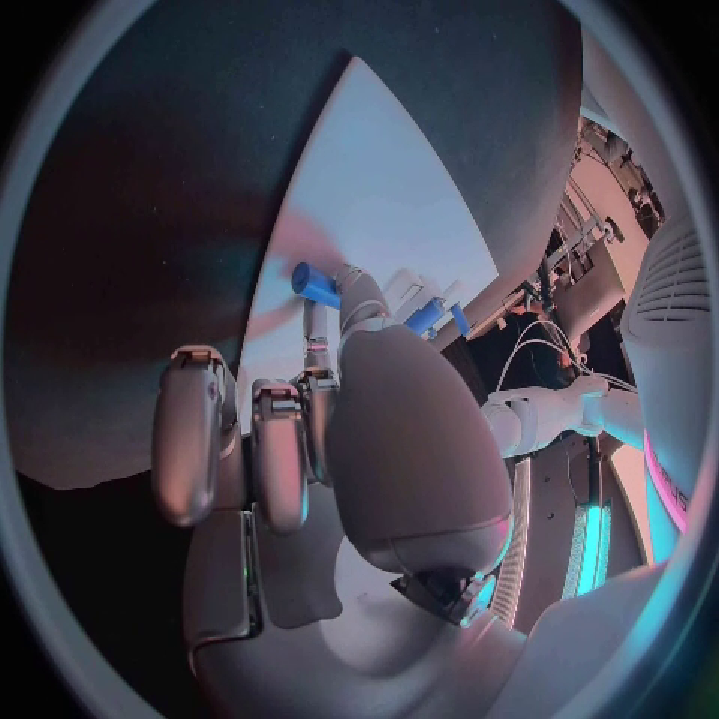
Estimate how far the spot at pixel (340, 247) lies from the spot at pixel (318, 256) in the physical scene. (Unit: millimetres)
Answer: Roughly 13 millimetres
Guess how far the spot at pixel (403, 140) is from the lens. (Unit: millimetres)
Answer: Roughly 67 millimetres
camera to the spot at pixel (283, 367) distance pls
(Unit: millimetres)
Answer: Roughly 190 millimetres
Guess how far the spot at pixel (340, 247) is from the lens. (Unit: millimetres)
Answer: Roughly 106 millimetres
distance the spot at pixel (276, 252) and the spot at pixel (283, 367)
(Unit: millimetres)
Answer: Roughly 117 millimetres
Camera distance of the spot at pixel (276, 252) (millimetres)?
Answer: Roughly 89 millimetres
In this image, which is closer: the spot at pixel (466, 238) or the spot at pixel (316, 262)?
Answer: The spot at pixel (316, 262)
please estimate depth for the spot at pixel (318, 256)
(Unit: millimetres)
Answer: Roughly 104 millimetres
